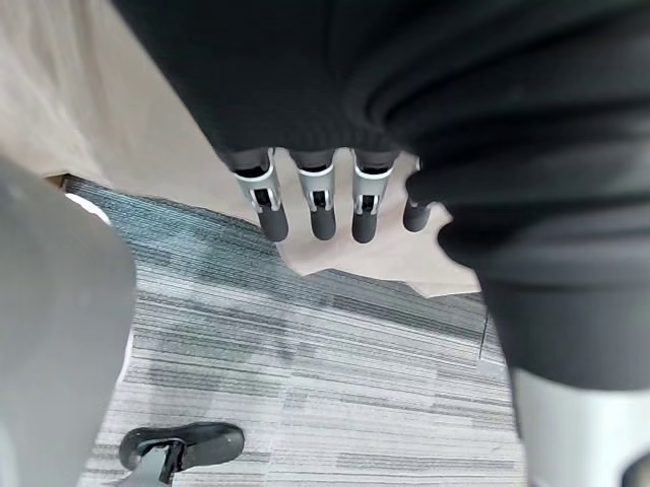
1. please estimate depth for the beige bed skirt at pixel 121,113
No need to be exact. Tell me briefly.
The depth is 0.20 m.
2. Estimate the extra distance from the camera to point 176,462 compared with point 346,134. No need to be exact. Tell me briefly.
Around 0.38 m, I think.
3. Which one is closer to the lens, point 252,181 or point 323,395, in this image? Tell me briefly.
It looks like point 252,181 is nearer.
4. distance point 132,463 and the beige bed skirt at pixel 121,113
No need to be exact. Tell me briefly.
approx 0.54 m
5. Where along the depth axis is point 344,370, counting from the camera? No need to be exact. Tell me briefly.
I'd estimate 0.61 m.
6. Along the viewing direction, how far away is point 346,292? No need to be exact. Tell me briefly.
It's 0.61 m away.
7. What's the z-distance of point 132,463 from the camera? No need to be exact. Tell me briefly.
It's about 0.48 m away.
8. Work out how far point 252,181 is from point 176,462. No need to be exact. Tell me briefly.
Around 0.53 m.
